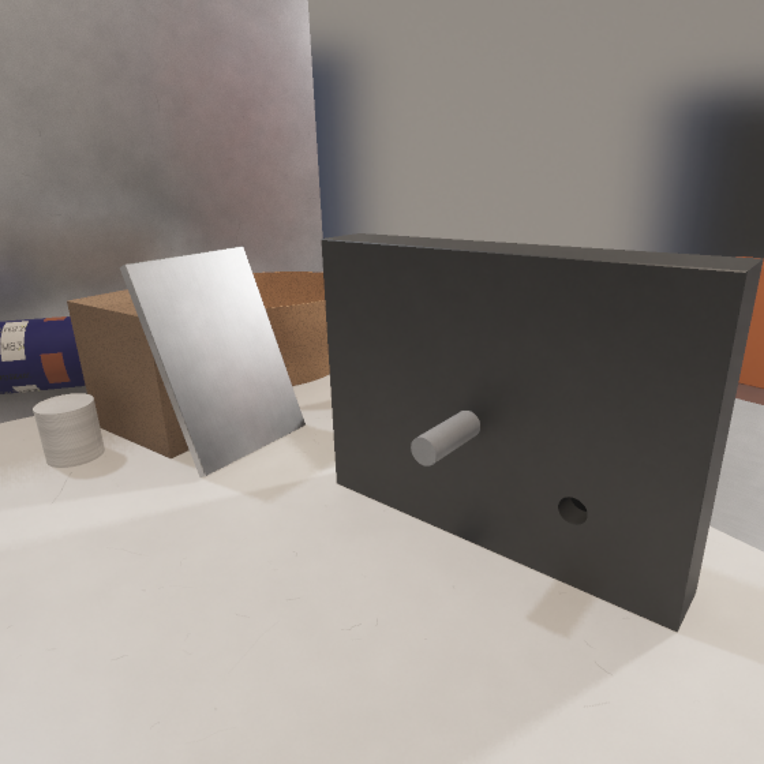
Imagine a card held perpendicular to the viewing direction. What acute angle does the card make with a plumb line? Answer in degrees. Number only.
20
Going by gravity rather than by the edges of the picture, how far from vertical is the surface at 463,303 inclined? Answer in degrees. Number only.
0
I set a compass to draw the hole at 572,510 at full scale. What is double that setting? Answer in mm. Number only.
14
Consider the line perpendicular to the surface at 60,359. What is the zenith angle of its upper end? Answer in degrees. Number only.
85
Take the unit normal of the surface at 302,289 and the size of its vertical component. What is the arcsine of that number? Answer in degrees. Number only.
5
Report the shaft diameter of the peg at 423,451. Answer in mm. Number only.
14
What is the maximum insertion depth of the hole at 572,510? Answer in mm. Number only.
14
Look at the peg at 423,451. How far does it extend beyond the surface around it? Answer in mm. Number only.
38
